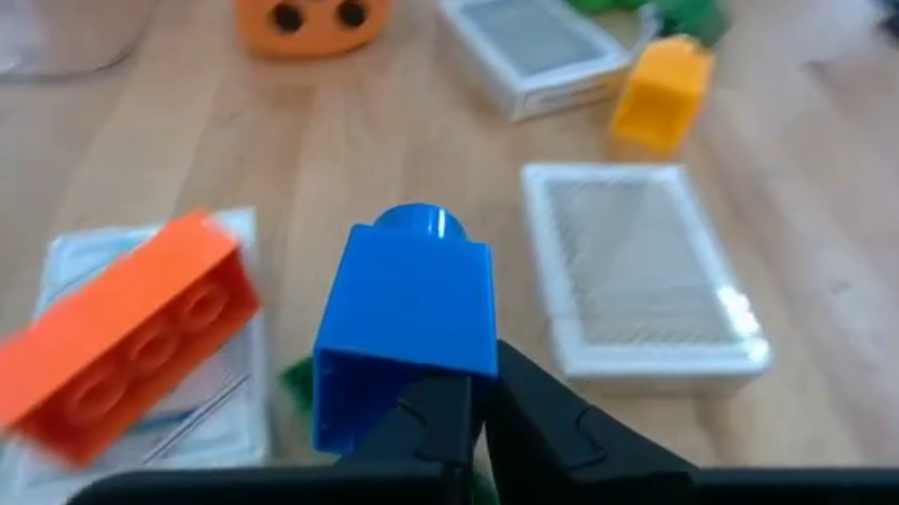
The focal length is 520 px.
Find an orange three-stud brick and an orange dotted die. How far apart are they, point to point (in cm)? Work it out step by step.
Orange three-stud brick: at (115, 354), depth ≈ 12.1 cm
Orange dotted die: at (312, 13), depth ≈ 25.4 cm
Difference across the image ≈ 14.8 cm
Depth difference = 25.4 - 12.1 = 13.3 cm
Straight-line distance = √(difference across the image² + depth difference²) = √(14.8² + 13.3²) = 19.9 cm
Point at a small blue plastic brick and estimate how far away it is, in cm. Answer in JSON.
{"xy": [408, 319], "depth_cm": 9.7}
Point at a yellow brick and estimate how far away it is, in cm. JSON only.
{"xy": [663, 92], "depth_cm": 22.5}
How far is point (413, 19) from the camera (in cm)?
30.6
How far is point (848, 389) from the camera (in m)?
0.172
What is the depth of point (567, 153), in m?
0.239
